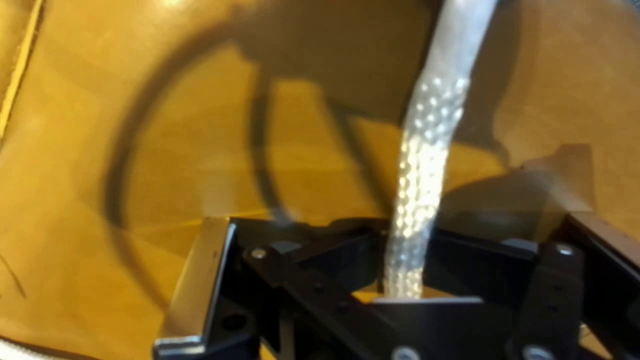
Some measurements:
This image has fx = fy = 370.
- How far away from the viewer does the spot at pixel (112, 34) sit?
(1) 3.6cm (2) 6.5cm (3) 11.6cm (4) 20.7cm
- (3)
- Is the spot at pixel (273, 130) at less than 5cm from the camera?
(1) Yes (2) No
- (2)
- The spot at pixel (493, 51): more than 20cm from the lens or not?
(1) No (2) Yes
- (1)
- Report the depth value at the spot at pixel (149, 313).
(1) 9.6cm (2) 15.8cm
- (2)
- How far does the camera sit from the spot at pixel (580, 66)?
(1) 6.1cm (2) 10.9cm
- (2)
